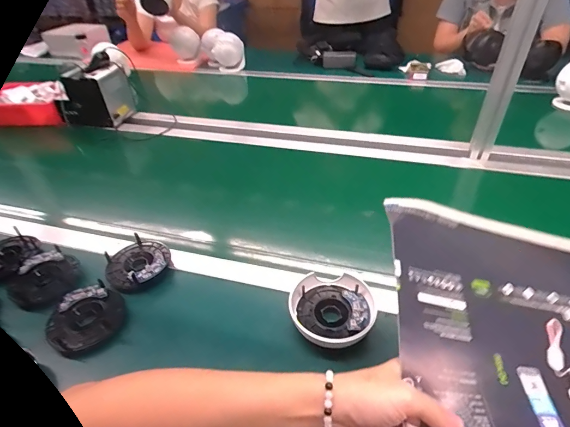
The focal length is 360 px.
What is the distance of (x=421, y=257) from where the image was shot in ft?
1.14

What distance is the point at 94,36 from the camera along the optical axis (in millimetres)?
1531

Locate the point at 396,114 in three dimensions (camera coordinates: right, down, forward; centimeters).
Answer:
(63.2, -56.3, 200.9)

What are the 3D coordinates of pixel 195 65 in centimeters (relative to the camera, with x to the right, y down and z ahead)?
(-37.9, -62.7, 150.0)

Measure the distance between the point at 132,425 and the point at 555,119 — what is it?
133.3cm

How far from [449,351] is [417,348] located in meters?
0.03

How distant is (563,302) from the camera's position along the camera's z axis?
356 mm

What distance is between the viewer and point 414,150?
89.8 cm

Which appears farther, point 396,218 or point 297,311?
point 297,311

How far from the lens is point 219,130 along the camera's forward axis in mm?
993

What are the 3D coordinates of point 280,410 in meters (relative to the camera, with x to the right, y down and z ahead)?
(-0.003, 0.148, 0.267)

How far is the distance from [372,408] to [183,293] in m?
0.37

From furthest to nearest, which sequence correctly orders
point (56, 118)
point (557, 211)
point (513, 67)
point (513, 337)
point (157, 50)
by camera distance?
point (157, 50) > point (56, 118) > point (557, 211) > point (513, 67) > point (513, 337)

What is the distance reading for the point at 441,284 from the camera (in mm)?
325

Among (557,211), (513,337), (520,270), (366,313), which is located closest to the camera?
(513,337)

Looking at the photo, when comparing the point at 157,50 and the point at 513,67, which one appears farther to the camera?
the point at 157,50

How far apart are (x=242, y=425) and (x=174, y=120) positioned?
927 mm

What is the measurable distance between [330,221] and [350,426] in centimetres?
74.6

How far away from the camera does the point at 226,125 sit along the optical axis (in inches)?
39.44

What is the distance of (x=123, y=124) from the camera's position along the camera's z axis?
1.03 m

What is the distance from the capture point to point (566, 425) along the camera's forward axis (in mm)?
280

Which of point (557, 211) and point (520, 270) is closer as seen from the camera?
point (520, 270)

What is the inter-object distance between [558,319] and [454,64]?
1.31 m
